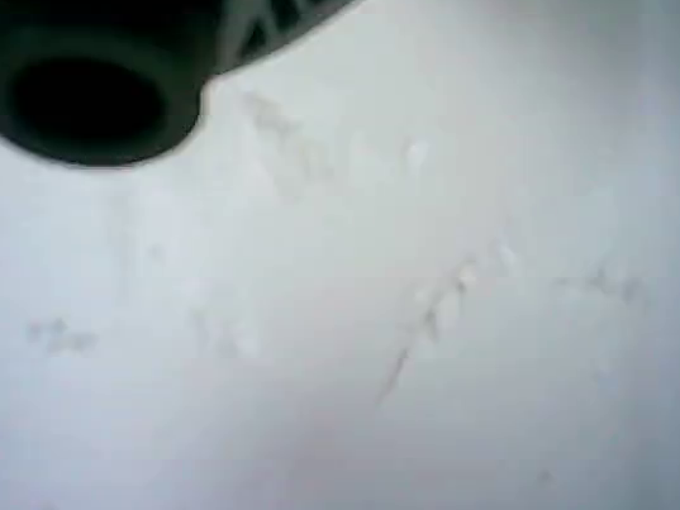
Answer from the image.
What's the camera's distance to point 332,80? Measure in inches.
about 8.4 in
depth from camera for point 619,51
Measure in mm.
about 227 mm
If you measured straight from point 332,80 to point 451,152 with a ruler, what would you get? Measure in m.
about 0.054 m
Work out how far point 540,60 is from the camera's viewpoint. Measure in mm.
about 223 mm
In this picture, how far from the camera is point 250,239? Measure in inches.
about 8.7 in
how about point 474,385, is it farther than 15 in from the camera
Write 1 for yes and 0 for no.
0
